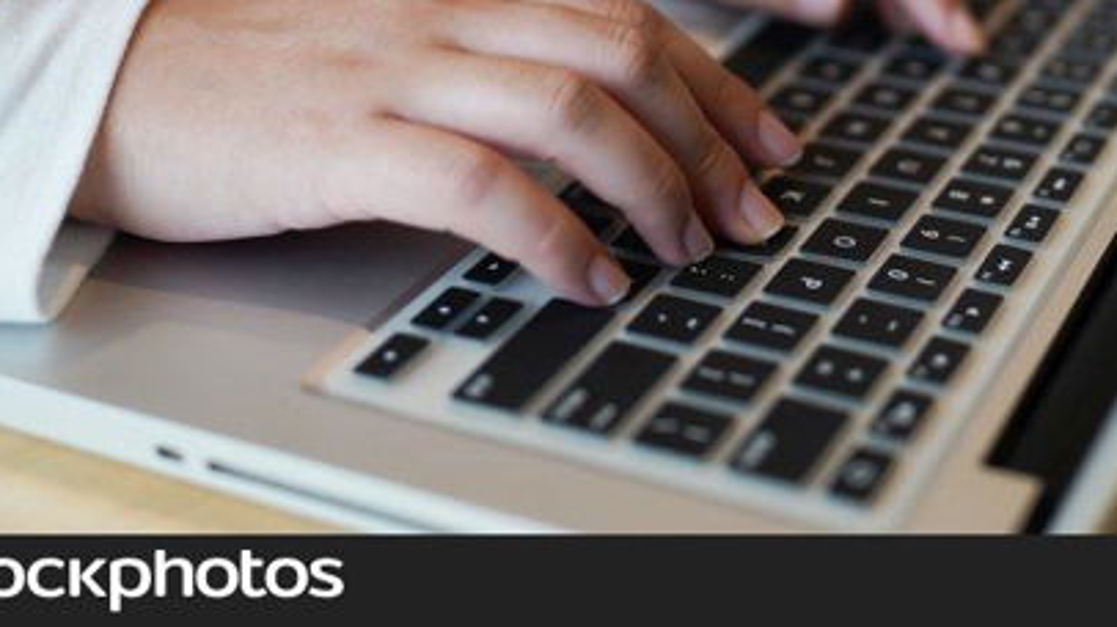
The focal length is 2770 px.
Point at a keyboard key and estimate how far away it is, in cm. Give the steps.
Location: (532, 356)
Edge pixels: (460, 400), (603, 309)
Apparent size = sqrt((603 - 460)^2 + (400 - 309)^2) = 169 px
True size: about 3.8 cm
Distance = focal length * true size / apparent size = 2770 * 3.8 / 169 = 62.3 cm
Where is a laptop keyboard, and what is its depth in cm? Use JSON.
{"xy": [837, 268], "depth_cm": 66.0}
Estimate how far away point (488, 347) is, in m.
0.628
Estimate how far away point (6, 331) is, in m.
0.650
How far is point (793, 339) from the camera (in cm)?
62.6
